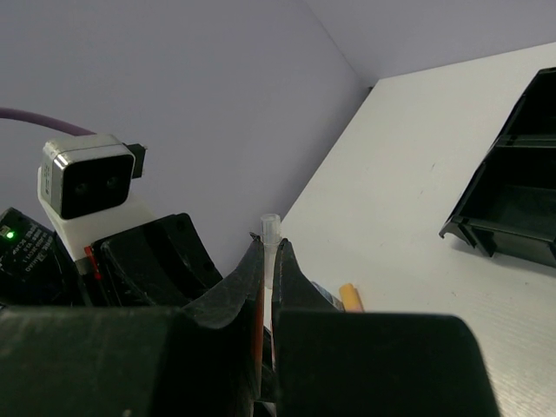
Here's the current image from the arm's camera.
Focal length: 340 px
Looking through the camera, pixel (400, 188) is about 58.7 centimetres away.
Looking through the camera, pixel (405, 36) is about 71.5 centimetres away.
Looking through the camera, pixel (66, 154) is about 17.8 centimetres away.
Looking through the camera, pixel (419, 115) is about 67.0 centimetres away.
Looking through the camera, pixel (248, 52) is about 73.5 centimetres away.
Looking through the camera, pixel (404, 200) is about 56.4 centimetres away.
